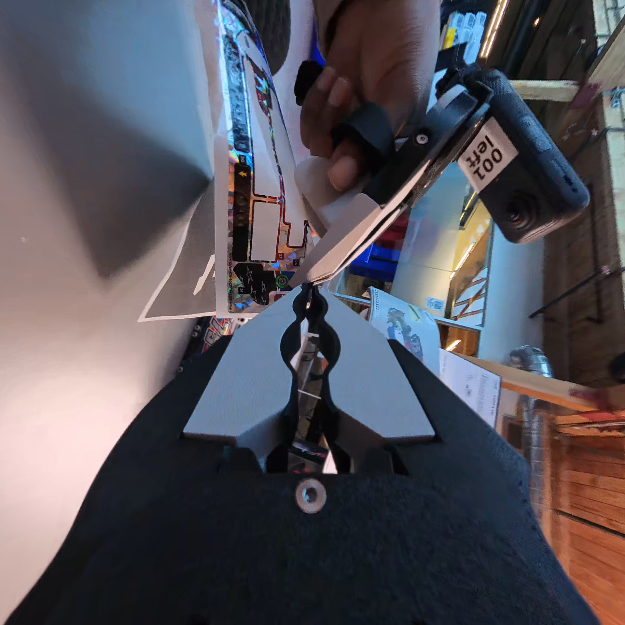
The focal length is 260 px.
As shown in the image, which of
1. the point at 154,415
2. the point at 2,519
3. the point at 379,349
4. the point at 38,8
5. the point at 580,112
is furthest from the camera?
the point at 580,112

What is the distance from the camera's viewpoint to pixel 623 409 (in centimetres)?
210.2

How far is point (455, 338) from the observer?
15.101ft

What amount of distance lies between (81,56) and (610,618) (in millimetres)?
4537

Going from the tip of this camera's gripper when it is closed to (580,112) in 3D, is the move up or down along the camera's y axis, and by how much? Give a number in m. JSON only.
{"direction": "up", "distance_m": 3.200}

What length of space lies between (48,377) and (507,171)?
327 millimetres

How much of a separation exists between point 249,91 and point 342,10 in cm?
9.1

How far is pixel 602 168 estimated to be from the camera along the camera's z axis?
3761 mm

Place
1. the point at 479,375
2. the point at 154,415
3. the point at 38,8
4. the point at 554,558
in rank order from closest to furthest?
the point at 554,558 → the point at 154,415 → the point at 38,8 → the point at 479,375

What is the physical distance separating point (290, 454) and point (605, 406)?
3076 mm

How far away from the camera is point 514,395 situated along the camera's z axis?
137.31 inches

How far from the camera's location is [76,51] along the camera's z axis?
0.147 m

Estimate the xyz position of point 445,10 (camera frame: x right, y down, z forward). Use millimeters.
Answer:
(1640, -3718, 3226)

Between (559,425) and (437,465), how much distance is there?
423.8cm

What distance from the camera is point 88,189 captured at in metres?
0.168

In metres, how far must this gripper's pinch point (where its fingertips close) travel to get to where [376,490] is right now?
0.114

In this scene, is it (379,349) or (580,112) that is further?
(580,112)

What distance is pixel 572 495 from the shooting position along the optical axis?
2.997 m

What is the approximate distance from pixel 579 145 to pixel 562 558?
5.815 meters

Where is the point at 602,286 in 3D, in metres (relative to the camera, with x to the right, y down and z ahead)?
(3.695, -0.330, 3.346)

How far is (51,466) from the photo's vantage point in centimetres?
18.8

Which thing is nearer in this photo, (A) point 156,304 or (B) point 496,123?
(B) point 496,123

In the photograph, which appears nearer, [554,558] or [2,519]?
[554,558]

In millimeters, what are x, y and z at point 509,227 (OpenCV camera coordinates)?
(137, -59, 183)

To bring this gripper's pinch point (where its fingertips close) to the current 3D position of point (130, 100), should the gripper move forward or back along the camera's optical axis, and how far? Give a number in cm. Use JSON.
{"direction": "forward", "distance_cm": 2.6}

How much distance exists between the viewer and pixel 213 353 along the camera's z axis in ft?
0.289

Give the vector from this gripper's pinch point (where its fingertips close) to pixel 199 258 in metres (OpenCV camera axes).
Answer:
(-0.101, -0.034, 0.081)
